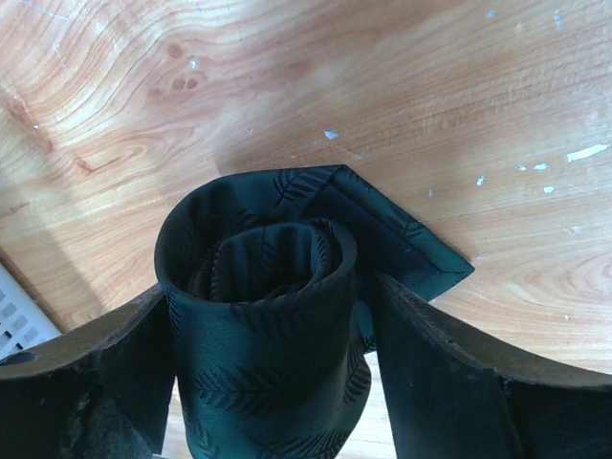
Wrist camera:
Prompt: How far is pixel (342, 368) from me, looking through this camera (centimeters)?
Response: 12.3 cm

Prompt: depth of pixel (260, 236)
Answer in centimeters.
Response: 13.7 cm

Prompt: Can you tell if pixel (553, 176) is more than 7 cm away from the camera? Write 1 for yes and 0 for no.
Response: 1

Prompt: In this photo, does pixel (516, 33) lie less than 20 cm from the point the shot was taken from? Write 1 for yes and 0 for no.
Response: 1

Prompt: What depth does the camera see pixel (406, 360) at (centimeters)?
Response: 11.0 cm

